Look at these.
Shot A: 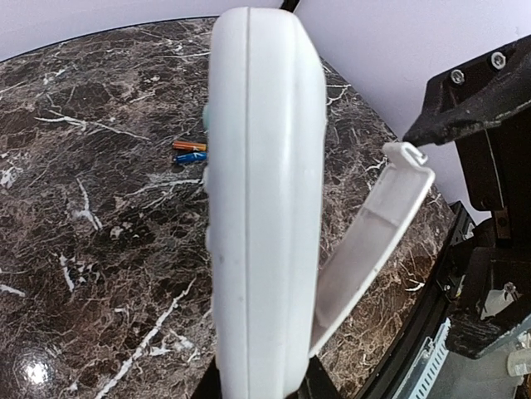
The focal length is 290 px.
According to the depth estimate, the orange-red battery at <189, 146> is 14.0in from the camera.
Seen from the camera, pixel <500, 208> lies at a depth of 4.2in.
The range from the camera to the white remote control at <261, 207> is 1.6in.
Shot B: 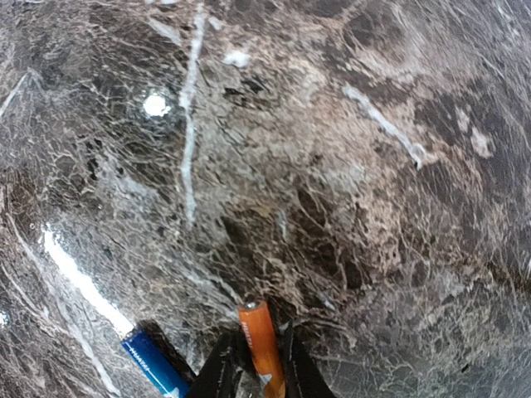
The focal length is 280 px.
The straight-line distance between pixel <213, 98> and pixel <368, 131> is 2.2in.
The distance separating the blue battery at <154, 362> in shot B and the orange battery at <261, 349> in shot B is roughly 1.6in.
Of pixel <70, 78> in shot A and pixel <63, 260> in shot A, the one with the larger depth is pixel <70, 78> in shot A.
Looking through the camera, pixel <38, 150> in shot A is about 10.8in away.
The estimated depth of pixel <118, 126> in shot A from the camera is 13.3in.
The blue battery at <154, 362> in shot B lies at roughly 3.4in from the camera.
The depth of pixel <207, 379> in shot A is 2.6in.
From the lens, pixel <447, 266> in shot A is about 17.9in away.
